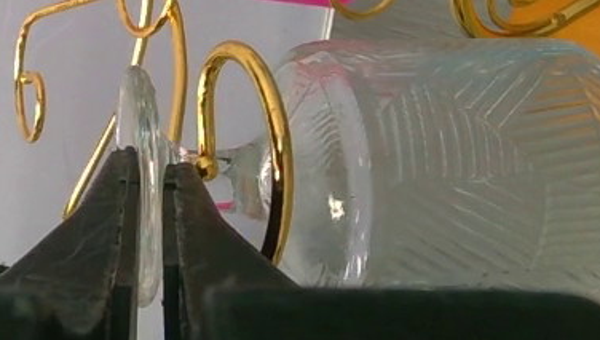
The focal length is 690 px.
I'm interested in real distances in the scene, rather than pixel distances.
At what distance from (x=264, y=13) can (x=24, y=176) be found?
0.298 m

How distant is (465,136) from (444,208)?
0.055ft

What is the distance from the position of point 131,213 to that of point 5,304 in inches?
2.82

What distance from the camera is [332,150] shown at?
0.518ft

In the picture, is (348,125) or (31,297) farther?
(348,125)

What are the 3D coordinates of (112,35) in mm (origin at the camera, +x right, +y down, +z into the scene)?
(-180, -128, 640)

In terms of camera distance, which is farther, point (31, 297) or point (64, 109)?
point (64, 109)

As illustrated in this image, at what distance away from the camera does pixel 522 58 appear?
175mm

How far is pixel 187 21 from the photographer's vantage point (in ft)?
2.231

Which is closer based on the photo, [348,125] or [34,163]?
[348,125]

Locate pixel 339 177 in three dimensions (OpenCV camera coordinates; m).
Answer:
(0.008, 0.001, 0.156)

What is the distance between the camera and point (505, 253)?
165 mm

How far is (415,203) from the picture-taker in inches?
6.13

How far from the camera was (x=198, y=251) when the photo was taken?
9.1cm

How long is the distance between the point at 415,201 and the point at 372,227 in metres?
0.011

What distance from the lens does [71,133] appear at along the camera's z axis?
0.651 meters

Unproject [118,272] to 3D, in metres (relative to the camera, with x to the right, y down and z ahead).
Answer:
(-0.022, 0.012, 0.083)

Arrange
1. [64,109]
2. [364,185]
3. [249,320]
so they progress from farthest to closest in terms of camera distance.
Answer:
[64,109]
[364,185]
[249,320]

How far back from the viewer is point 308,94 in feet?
0.535

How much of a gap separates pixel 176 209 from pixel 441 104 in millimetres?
78

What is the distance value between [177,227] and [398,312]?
0.218ft

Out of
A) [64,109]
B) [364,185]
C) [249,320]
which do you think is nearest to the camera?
[249,320]

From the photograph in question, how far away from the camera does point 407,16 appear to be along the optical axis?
581 mm
